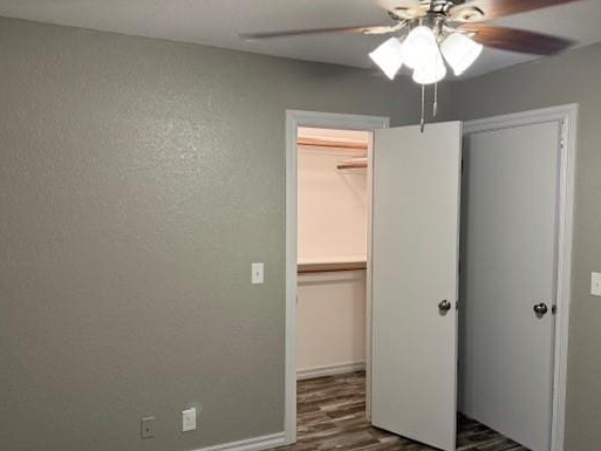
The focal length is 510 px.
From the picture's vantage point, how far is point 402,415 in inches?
130

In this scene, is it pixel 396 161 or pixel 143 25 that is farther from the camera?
pixel 396 161

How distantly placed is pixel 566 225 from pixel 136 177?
7.79 feet

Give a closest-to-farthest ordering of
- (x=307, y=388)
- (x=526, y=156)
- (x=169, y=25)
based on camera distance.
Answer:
(x=169, y=25), (x=526, y=156), (x=307, y=388)

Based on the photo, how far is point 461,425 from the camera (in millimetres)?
3472

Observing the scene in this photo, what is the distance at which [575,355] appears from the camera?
285 centimetres

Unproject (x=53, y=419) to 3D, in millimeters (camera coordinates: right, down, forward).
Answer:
(-1247, 982, 2612)

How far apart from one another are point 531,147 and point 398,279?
3.68 feet

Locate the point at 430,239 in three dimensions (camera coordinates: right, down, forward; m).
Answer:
(0.78, 0.08, 3.09)

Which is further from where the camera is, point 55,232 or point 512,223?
point 512,223

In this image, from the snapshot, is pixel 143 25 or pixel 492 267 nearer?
pixel 143 25

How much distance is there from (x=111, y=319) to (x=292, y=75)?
172 centimetres

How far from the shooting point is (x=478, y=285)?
3.44 metres

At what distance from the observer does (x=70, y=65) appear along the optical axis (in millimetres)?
2550

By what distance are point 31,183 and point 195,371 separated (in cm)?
132

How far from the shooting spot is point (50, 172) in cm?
254

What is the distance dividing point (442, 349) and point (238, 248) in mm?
1353

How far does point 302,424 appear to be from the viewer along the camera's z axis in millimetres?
3485

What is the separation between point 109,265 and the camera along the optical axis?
8.80ft

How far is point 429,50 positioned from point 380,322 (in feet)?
7.22

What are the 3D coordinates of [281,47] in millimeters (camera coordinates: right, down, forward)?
(-104, -988, 2851)

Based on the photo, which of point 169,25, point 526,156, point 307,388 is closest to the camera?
point 169,25

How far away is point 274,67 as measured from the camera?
3034 millimetres
